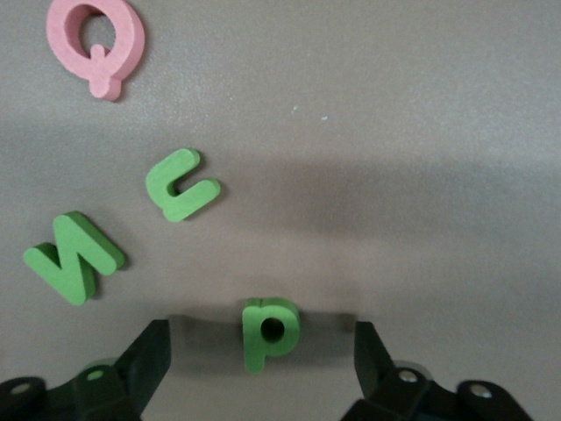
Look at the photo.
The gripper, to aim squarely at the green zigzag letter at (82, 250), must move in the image up.
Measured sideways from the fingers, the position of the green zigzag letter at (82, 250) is 7.3 centimeters left.
